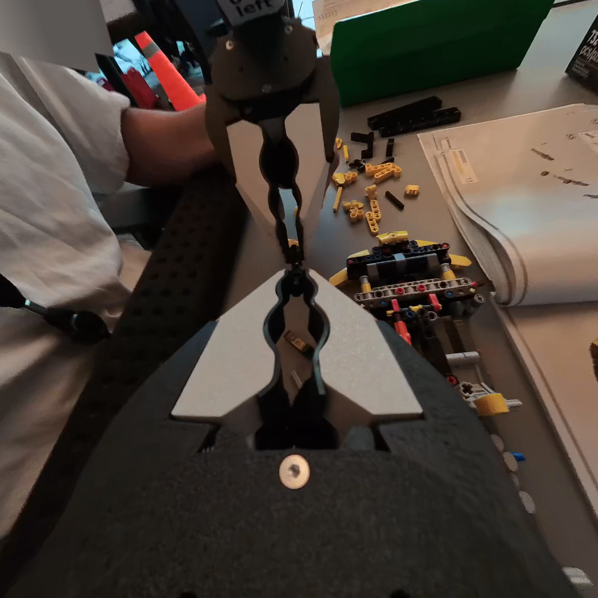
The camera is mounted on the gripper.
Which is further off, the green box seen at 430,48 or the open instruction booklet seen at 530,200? The green box.
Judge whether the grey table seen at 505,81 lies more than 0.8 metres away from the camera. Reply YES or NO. NO.
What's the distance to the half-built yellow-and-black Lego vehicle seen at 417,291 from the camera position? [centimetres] Around 19.6 centimetres.
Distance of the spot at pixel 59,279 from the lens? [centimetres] Around 22.4 centimetres.
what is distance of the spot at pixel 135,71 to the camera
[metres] Around 2.279 metres.
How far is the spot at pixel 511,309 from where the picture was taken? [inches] Around 7.7 inches.
